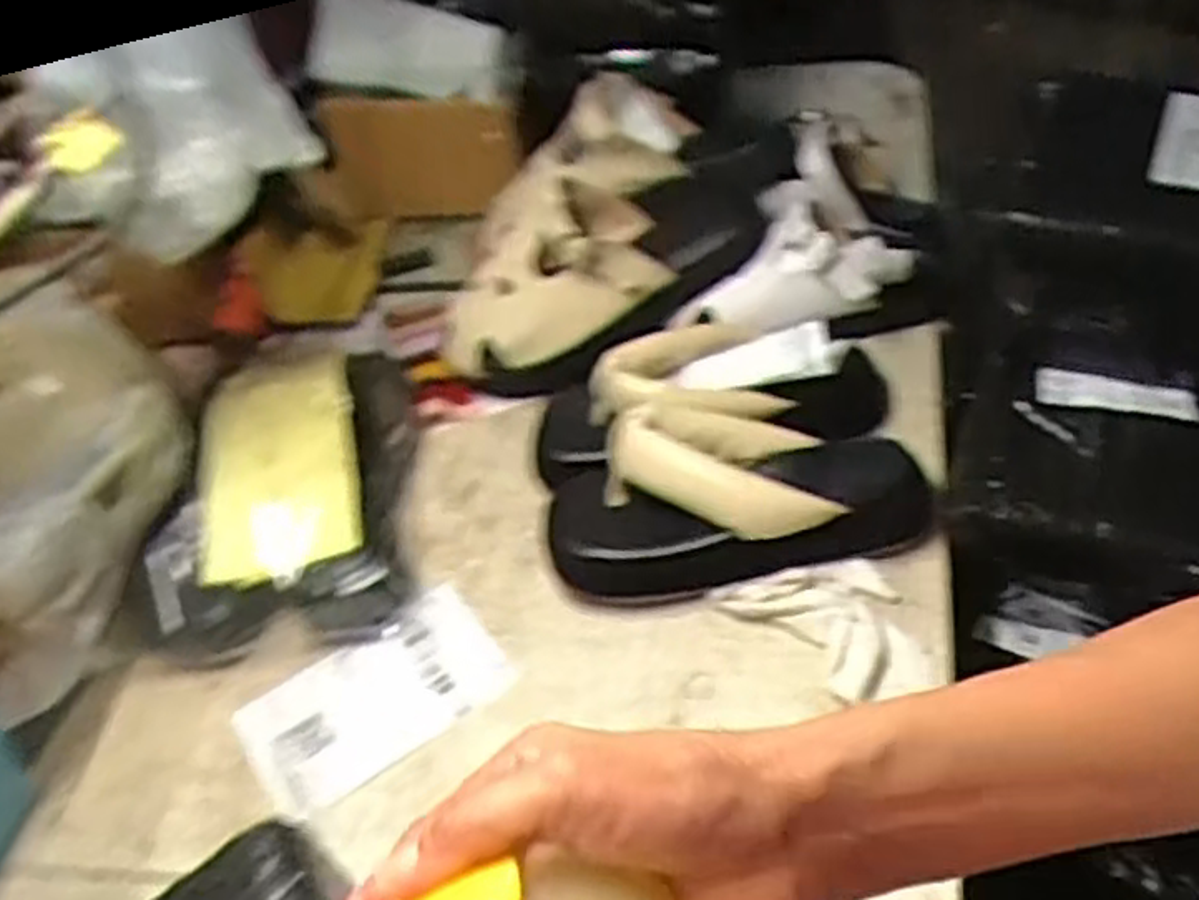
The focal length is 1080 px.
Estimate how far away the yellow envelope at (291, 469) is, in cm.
73.4
